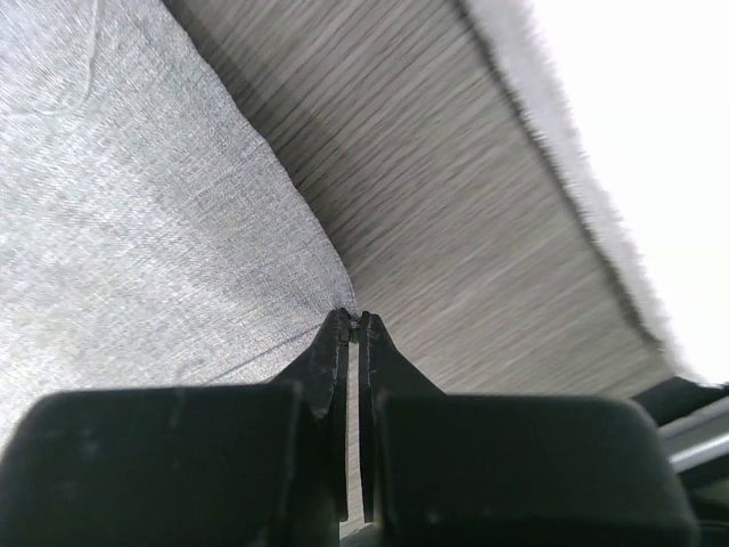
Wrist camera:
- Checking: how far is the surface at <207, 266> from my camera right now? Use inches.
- 6.6 inches.
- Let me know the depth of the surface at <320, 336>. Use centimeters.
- 11.9 centimeters.
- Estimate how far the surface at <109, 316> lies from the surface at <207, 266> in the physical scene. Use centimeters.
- 5.2 centimeters.
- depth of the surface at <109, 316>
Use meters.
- 0.182 meters.
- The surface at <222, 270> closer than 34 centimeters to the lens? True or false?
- True.
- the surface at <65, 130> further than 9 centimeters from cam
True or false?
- True.
